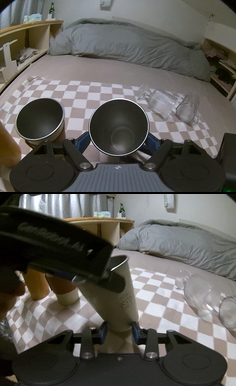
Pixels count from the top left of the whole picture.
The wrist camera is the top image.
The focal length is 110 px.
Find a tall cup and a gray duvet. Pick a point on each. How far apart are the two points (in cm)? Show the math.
Tall cup: at (118, 127), depth ≈ 16.9 cm
Gray duvet: at (126, 44), depth ≈ 84.3 cm
Difference across the image ≈ 58.8 cm
Depth difference = 84.3 - 16.9 = 67.4 cm
Distance = √(difference across the image² + depth difference²) = √(58.8² + 67.4²) = 89.4 cm
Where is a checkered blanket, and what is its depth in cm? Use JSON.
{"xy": [91, 91], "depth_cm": 36.1}
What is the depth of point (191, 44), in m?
1.10
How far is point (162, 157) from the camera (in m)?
0.07
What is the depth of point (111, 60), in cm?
87.5
